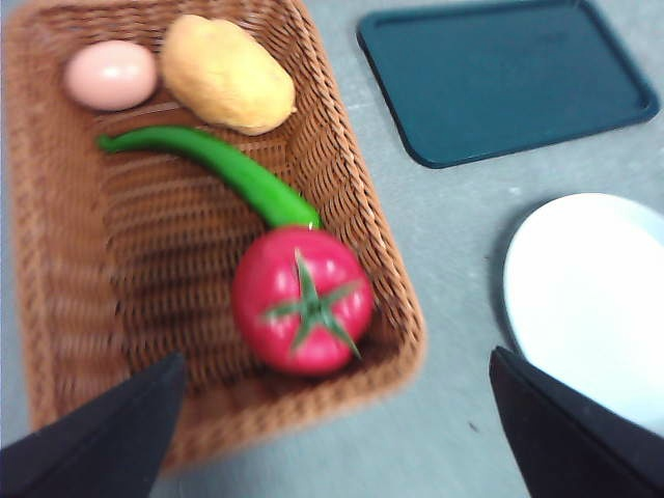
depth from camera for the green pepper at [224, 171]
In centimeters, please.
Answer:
30.8 centimeters.
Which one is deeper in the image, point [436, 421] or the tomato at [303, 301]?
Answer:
Point [436, 421].
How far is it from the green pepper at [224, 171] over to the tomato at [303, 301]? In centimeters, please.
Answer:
11.7 centimeters.
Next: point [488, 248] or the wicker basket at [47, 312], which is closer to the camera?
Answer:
The wicker basket at [47, 312].
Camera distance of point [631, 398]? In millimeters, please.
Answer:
331 millimeters.
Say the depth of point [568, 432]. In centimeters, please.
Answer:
8.7 centimeters.
